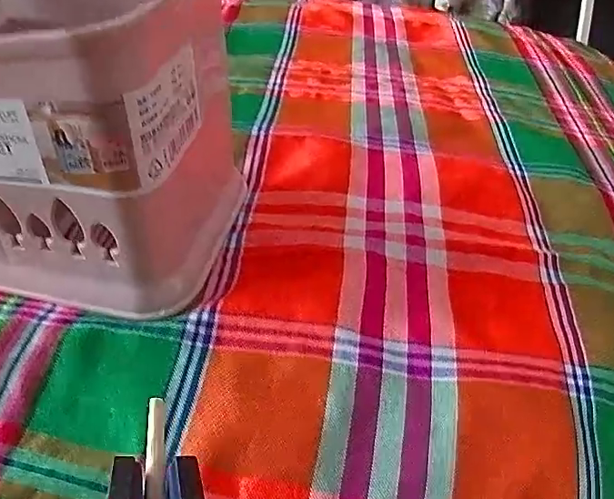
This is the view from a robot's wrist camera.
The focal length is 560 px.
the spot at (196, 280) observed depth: 0.208m.
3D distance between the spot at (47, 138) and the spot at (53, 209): 0.032m.
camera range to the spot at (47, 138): 0.155m.
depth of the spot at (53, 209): 0.178m.
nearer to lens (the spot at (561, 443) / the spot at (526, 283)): The spot at (561, 443).
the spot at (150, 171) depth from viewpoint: 0.167m.
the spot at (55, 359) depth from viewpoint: 0.180m.
